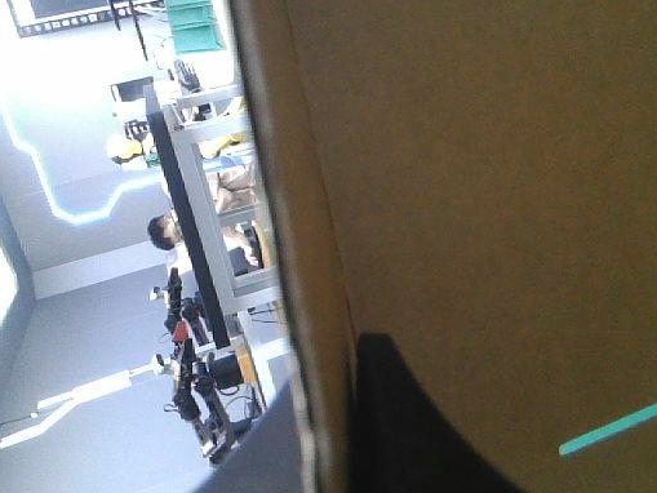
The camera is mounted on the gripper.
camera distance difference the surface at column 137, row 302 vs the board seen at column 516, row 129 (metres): 4.76
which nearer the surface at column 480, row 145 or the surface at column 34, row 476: surface at column 480, row 145
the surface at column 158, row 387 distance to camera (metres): 3.81
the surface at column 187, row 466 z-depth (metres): 3.33
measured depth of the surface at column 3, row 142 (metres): 4.76
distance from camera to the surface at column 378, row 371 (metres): 0.10
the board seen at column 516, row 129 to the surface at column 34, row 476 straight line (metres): 3.83
